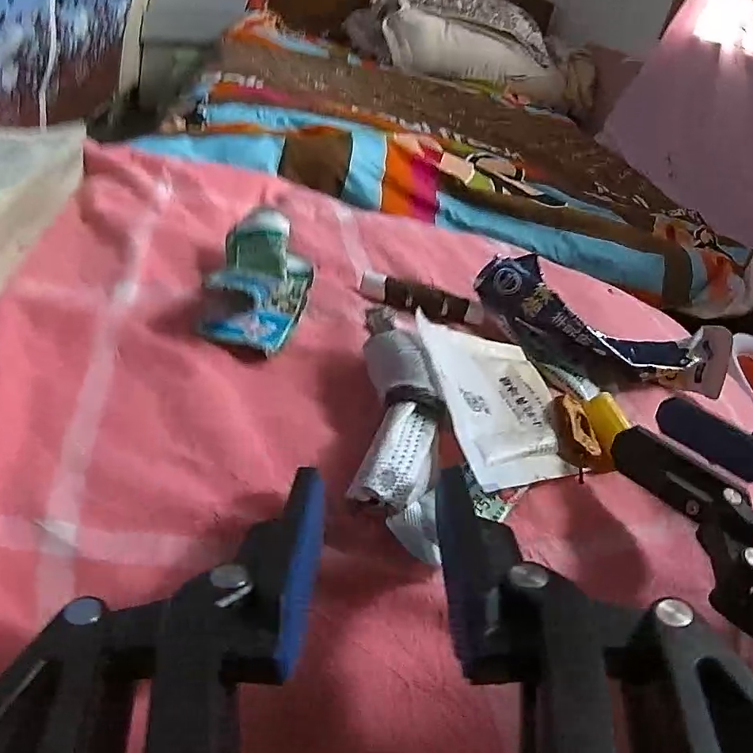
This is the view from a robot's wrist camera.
1. Give the position of the white sachet in the camera frame (x right, y up, z backward), in metres.
(0.040, -0.014, -0.160)
